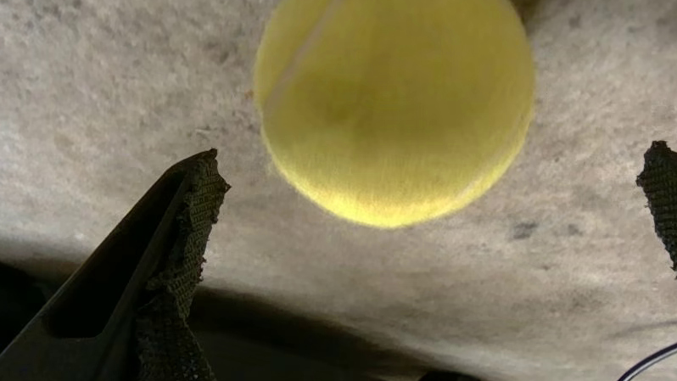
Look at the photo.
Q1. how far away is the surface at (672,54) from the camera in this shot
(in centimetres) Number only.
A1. 14.4

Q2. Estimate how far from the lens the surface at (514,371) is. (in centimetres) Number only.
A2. 57.3

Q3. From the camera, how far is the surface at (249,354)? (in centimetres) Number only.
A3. 44.5

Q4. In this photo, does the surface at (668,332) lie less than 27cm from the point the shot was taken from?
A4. no

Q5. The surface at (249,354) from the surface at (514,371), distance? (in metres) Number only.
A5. 0.294

